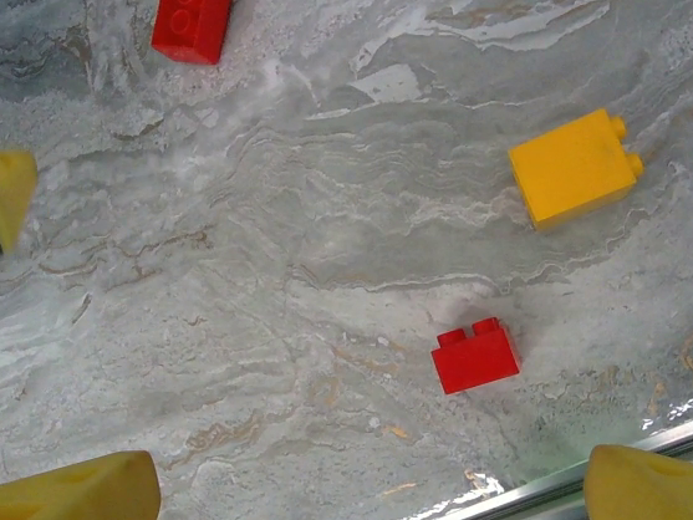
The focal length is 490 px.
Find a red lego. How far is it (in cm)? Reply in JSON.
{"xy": [472, 362], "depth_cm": 19.8}
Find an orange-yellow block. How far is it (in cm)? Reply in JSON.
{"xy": [574, 169], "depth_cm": 18.6}
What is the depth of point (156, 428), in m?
0.290
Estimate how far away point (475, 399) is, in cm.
22.8
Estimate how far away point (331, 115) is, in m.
0.256
